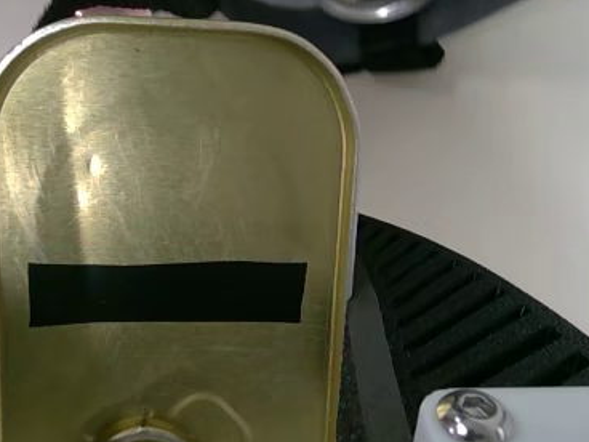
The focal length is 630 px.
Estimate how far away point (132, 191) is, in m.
0.091
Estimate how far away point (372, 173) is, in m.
0.282
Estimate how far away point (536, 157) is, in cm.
29.0
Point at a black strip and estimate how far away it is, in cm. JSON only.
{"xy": [167, 293], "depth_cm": 9.3}
